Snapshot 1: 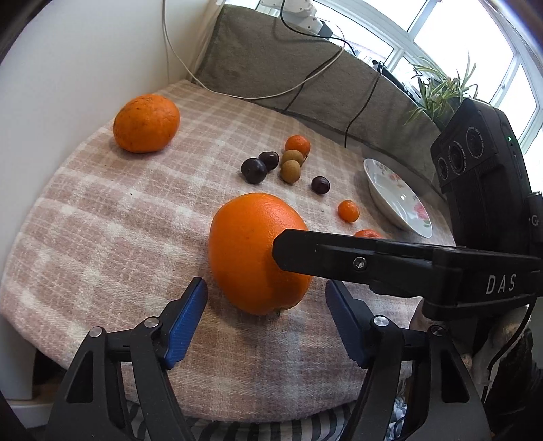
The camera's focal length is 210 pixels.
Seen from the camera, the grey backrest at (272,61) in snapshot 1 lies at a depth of 12.5 inches.
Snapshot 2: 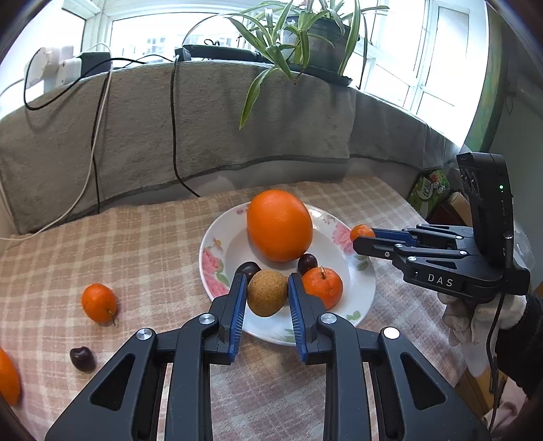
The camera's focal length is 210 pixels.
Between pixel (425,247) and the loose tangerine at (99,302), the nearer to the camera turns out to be the loose tangerine at (99,302).
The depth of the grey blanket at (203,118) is 9.7 inches.
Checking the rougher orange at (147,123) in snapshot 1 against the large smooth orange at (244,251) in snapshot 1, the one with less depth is the large smooth orange.
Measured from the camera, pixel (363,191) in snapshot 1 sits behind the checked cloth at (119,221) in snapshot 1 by 7.5 inches.
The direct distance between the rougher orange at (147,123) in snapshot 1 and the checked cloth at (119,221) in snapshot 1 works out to 3.6 inches.
